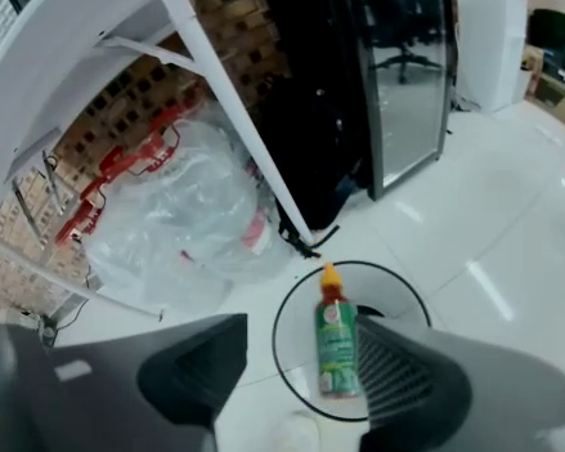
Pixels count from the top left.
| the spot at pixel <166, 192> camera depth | 33 cm |
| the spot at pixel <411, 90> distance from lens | 38 cm |
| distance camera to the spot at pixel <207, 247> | 42 cm |
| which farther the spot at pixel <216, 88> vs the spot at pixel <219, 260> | the spot at pixel <219, 260> |
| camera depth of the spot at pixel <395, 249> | 53 cm |
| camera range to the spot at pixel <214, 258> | 45 cm |
